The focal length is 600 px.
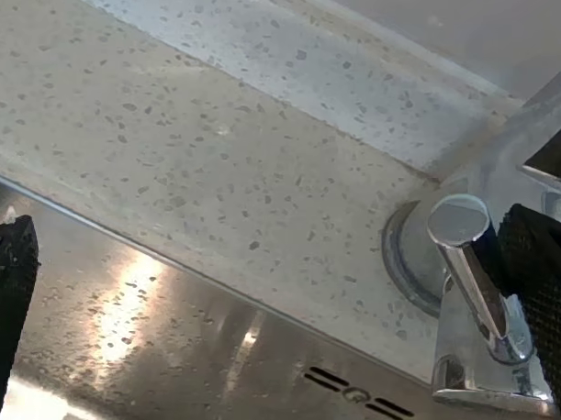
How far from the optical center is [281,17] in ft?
0.832

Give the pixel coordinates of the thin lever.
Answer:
(477, 279)

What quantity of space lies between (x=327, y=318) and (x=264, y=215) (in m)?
0.049

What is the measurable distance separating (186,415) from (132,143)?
7.20 inches

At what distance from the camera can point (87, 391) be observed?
1.197 feet

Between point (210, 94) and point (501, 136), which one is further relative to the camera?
point (210, 94)

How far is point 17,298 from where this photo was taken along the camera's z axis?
10.2cm

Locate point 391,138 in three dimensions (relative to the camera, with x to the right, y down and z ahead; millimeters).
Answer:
(49, -31, 280)

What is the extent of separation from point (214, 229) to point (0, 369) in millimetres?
145

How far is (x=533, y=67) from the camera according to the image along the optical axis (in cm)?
24.9

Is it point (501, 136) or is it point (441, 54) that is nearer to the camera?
point (501, 136)

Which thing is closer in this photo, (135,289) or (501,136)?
(501,136)

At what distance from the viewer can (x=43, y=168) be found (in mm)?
222

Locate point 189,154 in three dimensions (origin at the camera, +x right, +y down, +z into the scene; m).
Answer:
(-0.039, -0.023, 0.249)

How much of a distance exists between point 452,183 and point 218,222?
0.296 feet

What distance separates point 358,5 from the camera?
0.808 ft

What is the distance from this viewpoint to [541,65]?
24.8 cm

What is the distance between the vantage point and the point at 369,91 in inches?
10.48
